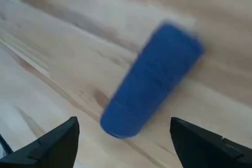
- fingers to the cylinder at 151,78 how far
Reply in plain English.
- The separation between the fingertips and the cylinder at 151,78 measures 4.0 cm.
